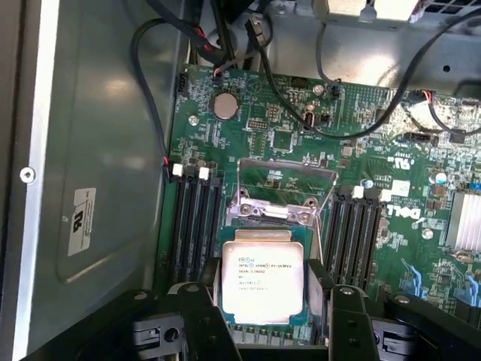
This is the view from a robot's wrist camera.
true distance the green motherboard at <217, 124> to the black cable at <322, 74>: 3.6 inches
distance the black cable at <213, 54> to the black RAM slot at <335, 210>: 5.8 inches
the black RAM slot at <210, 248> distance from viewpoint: 9.5 inches
